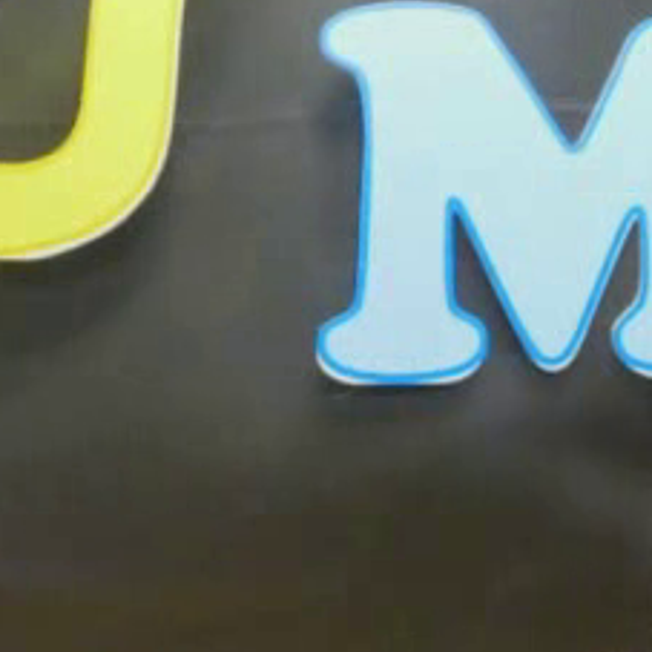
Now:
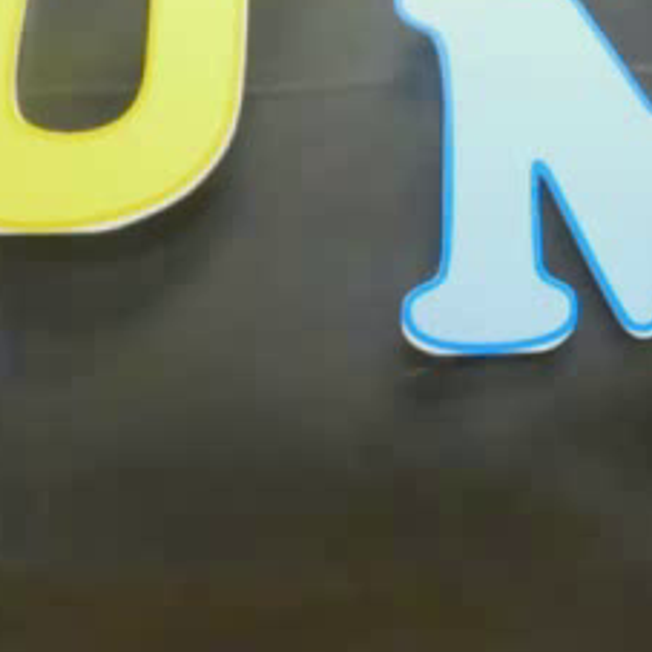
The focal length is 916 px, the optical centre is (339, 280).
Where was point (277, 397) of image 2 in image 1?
[197, 420]
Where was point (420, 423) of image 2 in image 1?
[335, 448]
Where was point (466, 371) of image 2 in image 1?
[380, 400]
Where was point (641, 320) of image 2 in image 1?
[550, 354]
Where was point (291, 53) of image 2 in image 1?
[223, 88]
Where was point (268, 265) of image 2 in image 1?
[192, 294]
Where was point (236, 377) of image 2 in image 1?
[160, 400]
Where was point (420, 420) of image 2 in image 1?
[335, 445]
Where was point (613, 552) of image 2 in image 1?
[519, 574]
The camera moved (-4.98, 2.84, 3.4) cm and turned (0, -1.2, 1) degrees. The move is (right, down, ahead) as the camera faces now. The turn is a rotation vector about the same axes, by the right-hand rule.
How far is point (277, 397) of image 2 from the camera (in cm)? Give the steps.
Match in image 1: (197, 420)
Lens distortion: too large to triangulate
Depth ≈ 71.5 cm
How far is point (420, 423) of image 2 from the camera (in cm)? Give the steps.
Match in image 1: (335, 448)
Lens distortion: too large to triangulate
Depth ≈ 71.1 cm
